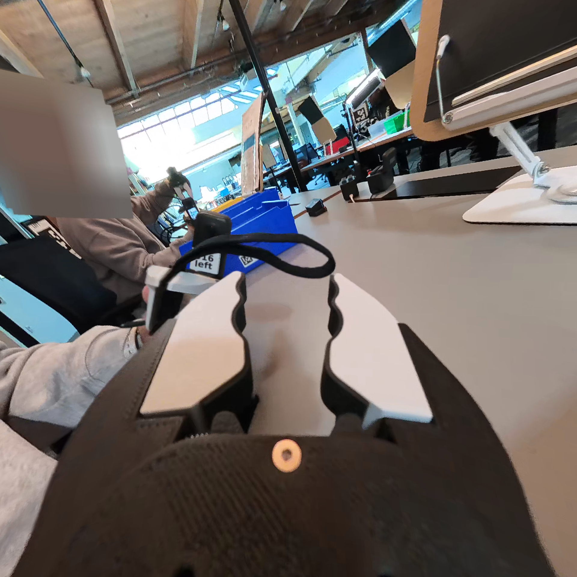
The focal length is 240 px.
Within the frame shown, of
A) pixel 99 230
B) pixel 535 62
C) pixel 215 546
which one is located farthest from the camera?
pixel 99 230

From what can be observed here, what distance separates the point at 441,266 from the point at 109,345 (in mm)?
434

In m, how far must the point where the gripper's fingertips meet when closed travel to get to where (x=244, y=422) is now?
0.16

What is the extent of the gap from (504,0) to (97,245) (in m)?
1.11

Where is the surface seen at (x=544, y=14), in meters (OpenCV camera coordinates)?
(0.224, -0.240, 0.212)

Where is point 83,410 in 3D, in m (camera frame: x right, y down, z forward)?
(-0.270, 0.160, 0.318)

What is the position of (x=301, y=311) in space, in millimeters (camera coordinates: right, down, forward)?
(18, 32, 340)

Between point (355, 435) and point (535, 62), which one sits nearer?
point (355, 435)

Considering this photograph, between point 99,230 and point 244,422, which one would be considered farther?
point 99,230

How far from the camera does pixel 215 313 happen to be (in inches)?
3.77

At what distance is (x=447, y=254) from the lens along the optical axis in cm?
30.8

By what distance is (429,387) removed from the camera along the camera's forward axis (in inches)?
2.75

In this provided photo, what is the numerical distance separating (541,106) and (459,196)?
22.2 centimetres

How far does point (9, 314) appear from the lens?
3.02m

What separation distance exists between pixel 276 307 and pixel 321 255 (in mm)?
158

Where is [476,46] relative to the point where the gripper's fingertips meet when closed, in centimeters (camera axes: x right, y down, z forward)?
(20.1, -25.2, 11.3)

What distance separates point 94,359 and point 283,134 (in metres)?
1.66

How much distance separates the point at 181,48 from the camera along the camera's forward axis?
449.9cm

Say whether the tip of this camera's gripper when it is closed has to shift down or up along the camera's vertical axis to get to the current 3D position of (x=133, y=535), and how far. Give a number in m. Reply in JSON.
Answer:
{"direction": "down", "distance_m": 0.048}

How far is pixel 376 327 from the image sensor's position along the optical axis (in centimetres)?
9.1

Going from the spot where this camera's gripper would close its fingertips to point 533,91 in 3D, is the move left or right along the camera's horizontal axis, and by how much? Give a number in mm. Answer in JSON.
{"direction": "right", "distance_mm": 218}

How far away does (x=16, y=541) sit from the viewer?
198mm

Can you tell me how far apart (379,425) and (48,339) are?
15.340 feet

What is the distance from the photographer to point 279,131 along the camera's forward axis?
60.76 inches

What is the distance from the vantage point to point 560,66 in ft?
0.68

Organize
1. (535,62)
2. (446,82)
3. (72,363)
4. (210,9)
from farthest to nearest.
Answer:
(210,9) → (72,363) → (446,82) → (535,62)
